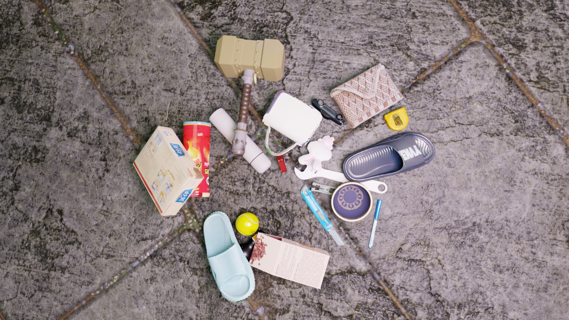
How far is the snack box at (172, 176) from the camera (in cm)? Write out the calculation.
Edge pixels: (158, 126), (169, 216)
Physical size ≈ 25.4 cm
Size in the image = √((169 − 158)² + (216 − 126)²) = 91 px
Focal length ≈ 410 px
Depth = focal length × physical size ÷ size in the image = 410 × 25.4 ÷ 91 = 114.4 cm
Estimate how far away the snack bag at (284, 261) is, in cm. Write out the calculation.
Edge pixels: (253, 249), (325, 270)
Physical size ≈ 21.3 cm
Size in the image = √((325 − 253)² + (270 − 249)²) = 75 px
Depth = focal length × physical size ÷ size in the image = 410 × 21.3 ÷ 75 = 116.4 cm
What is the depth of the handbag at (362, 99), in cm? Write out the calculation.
Edge pixels: (340, 111), (392, 80)
Physical size ≈ 17.0 cm
Size in the image = √((392 − 340)² + (111 − 80)²) = 61 px
Depth = focal length × physical size ÷ size in the image = 410 × 17.0 ÷ 61 = 114.3 cm
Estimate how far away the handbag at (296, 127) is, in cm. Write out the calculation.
Edge pixels: (301, 101), (272, 155)
Physical size ≈ 17.8 cm
Size in the image = √((301 − 272)² + (155 − 101)²) = 61 px
Depth = focal length × physical size ÷ size in the image = 410 × 17.8 ÷ 61 = 119.6 cm
